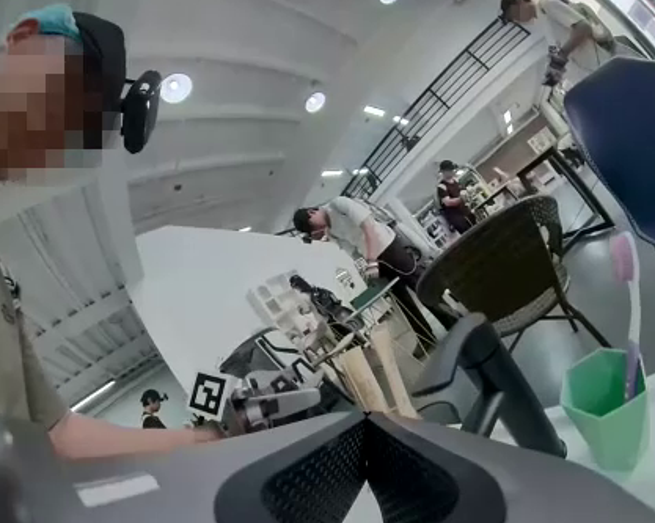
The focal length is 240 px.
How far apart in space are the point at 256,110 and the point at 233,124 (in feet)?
1.950

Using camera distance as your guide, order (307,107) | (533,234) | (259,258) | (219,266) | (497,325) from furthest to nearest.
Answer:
1. (307,107)
2. (259,258)
3. (219,266)
4. (497,325)
5. (533,234)

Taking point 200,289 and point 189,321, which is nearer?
point 189,321

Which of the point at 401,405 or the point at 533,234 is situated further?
the point at 533,234

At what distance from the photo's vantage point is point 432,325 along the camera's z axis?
1.668 metres

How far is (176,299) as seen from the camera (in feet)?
9.061

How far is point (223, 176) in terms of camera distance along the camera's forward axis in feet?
19.134

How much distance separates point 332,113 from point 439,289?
19.890 ft

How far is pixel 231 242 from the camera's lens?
13.397 feet

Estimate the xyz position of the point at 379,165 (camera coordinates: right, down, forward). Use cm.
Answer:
(125.4, -247.3, 588.7)

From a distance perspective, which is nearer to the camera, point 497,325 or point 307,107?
point 497,325

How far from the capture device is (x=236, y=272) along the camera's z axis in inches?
146.66

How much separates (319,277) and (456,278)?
13.564 ft

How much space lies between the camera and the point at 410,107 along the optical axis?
4867 mm

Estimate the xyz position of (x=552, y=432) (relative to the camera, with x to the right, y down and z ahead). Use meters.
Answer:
(0.193, 0.147, 0.117)

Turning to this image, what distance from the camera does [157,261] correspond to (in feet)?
9.580

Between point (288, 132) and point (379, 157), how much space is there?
236.1 centimetres

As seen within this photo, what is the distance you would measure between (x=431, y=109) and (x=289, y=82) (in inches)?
123.02

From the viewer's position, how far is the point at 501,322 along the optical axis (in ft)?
1.746

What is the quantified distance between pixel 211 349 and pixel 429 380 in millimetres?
3048

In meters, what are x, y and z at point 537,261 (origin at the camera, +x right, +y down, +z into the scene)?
(0.511, -0.018, 0.450)

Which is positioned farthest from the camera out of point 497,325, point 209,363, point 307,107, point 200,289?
point 307,107

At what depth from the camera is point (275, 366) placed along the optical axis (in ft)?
7.012
